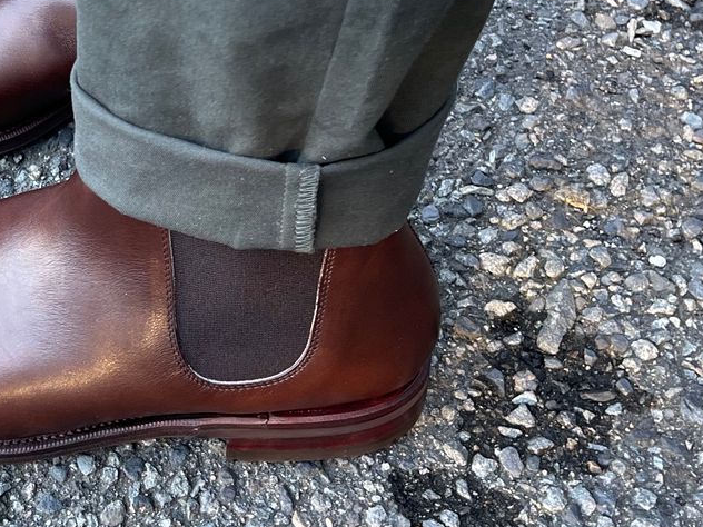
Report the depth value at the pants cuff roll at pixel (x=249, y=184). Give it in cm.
75.6 cm
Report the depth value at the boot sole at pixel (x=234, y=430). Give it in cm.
85.7 cm
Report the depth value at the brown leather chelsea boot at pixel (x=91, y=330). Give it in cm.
83.9 cm
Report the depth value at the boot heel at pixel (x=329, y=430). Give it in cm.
85.3 cm
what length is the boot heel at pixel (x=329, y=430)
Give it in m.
0.089 m
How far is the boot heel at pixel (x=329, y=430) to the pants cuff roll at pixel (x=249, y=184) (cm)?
16.0 cm
